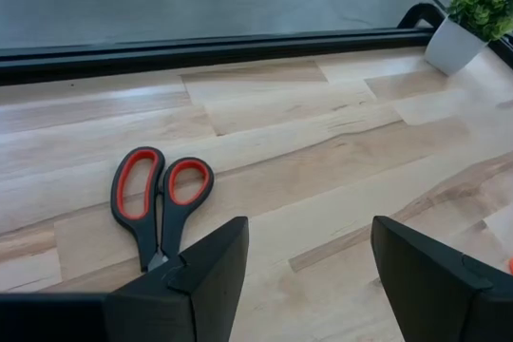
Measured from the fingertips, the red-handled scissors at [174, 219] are 6.0 in away.
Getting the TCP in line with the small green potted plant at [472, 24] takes 9.6 in right and 4.1 in up.
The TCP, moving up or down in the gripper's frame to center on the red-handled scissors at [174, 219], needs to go 2.2 in down.
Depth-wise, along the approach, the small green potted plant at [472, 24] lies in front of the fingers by 14.2 in.
